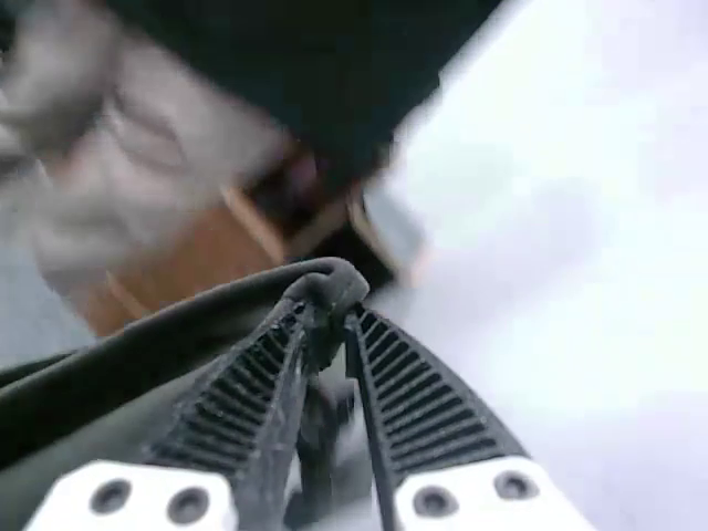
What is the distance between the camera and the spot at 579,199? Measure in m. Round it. 0.77
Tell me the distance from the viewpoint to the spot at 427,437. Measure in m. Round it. 0.09
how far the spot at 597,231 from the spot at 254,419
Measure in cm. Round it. 72
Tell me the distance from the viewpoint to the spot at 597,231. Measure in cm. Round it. 71
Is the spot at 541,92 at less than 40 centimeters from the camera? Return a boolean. False
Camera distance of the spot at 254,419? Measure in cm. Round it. 9
